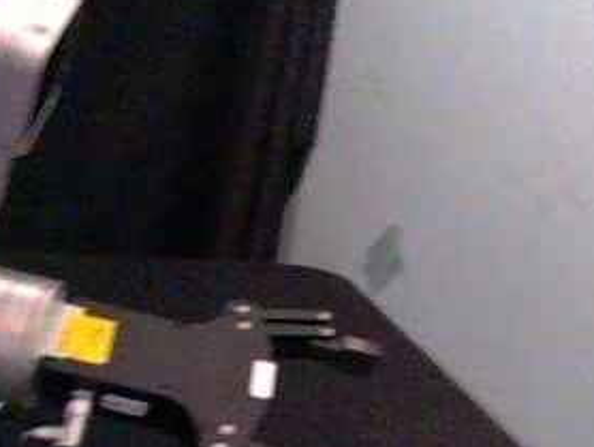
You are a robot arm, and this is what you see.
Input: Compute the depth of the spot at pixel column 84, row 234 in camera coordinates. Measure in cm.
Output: 97.4
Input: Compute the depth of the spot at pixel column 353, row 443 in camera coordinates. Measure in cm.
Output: 58.4
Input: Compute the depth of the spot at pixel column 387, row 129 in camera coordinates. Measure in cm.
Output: 83.7
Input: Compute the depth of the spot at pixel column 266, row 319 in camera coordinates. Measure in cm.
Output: 39.1
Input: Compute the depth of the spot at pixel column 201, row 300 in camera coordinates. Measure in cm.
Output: 76.6
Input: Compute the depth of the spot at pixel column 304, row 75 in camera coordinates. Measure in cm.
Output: 95.7
